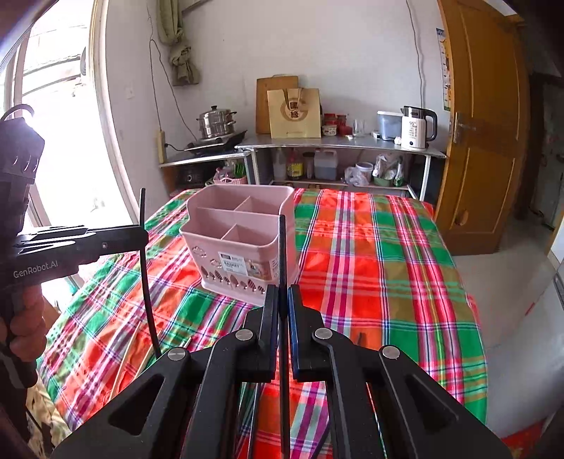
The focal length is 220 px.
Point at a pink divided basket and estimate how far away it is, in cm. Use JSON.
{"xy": [230, 233], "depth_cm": 28.2}
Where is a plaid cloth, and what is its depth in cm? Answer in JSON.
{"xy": [379, 273], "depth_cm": 32.1}
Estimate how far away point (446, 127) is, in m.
1.09
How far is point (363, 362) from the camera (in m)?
0.06
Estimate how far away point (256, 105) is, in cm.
137.0
